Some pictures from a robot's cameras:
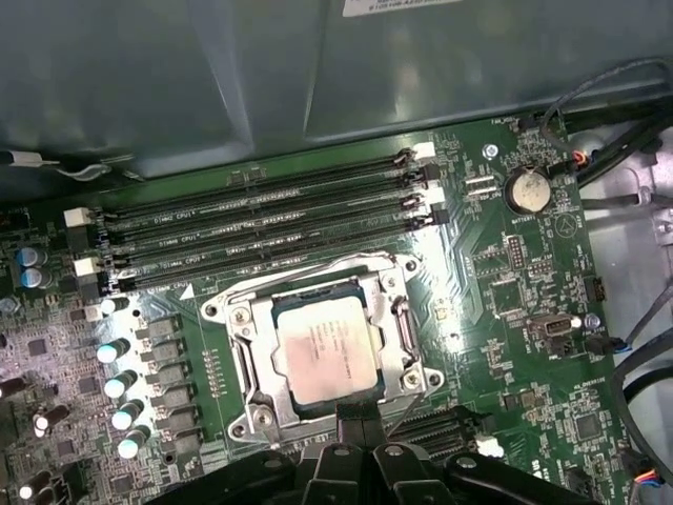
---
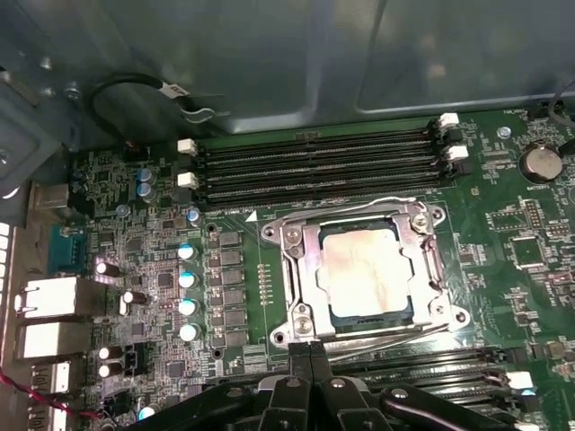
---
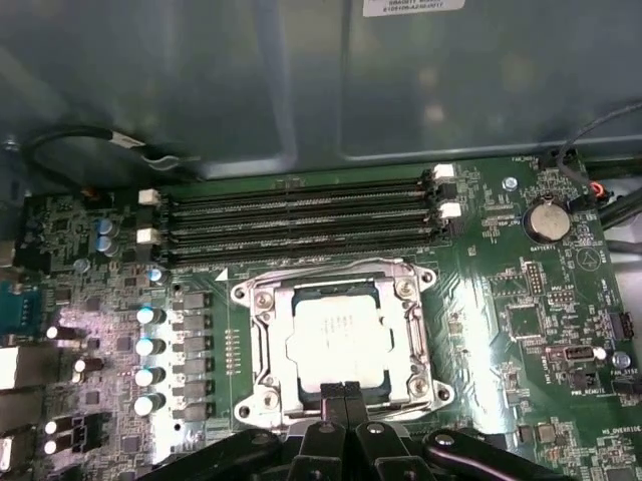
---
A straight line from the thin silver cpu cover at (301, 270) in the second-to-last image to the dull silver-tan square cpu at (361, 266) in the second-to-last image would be 3.1 centimeters long.
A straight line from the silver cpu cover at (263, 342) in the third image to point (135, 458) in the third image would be 7.9 centimeters long.
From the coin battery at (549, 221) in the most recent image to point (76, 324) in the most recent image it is 24.4 centimeters.
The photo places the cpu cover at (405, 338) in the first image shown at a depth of 19.2 centimeters.
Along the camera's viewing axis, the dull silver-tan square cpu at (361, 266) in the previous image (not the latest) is 18.3 centimeters out.
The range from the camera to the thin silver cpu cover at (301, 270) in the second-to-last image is 18.6 centimeters.
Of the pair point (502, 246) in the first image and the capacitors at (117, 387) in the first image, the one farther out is point (502, 246) in the first image.
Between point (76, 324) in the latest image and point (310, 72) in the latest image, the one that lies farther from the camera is point (76, 324) in the latest image.
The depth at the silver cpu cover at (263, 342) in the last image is 18.9 centimeters.
